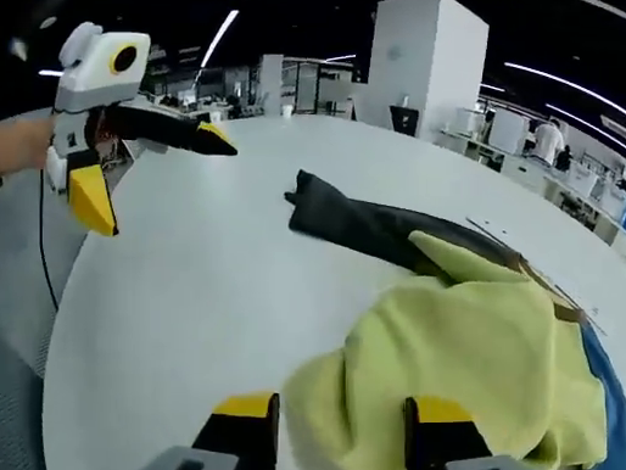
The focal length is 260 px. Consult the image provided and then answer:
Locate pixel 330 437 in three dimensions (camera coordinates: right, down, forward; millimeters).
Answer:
(6, 88, 86)

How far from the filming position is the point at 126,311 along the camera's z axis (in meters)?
0.17

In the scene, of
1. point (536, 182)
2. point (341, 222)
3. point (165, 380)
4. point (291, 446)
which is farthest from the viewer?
point (536, 182)

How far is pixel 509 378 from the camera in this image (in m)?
0.08

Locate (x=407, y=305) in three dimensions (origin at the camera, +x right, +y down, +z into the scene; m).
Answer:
(0.052, 0.038, 0.131)

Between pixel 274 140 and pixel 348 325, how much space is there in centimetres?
71.1

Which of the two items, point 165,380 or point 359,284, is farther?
point 359,284

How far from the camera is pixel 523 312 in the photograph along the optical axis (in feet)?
0.31

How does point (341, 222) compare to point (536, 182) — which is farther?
point (536, 182)

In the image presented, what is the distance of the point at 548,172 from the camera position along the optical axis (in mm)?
1469

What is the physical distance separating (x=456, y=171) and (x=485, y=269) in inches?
22.23

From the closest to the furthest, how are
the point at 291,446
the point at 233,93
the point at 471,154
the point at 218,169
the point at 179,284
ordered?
the point at 291,446, the point at 179,284, the point at 218,169, the point at 471,154, the point at 233,93

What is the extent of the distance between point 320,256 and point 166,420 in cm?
19.5

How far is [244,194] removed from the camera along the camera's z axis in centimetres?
38.1

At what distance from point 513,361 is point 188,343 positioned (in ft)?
0.66

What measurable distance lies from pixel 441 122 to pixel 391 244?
275.9 cm

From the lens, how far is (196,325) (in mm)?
170

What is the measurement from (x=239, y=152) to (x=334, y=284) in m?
0.53

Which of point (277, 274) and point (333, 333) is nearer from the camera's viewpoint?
point (333, 333)

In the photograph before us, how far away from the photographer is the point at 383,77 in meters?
2.58

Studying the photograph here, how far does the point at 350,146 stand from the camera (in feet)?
2.36

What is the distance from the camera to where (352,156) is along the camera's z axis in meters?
0.61

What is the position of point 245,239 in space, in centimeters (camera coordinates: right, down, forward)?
(-7.3, 0.3, 27.1)
